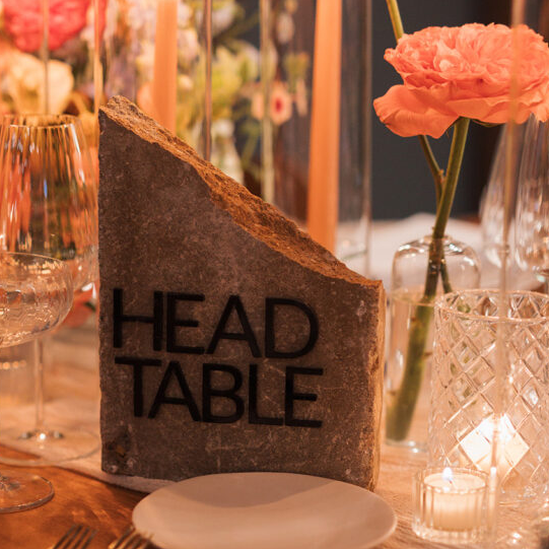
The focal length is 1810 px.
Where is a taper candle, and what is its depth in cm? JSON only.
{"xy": [326, 90], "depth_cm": 121.2}
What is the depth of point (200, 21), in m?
1.24
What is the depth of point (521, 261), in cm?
107.8
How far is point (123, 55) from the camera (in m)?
1.23
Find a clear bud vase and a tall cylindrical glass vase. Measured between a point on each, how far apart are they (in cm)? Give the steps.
Clear bud vase: at (418, 329), depth ≈ 115.6 cm
Tall cylindrical glass vase: at (315, 51), depth ≈ 123.3 cm
Difference across the image ≈ 20.0 cm
Depth difference = 123.3 - 115.6 = 7.7 cm
Distance = √(difference across the image² + depth difference²) = √(20.0² + 7.7²) = 21.4 cm
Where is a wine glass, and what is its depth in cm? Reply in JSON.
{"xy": [41, 223], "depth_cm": 119.0}
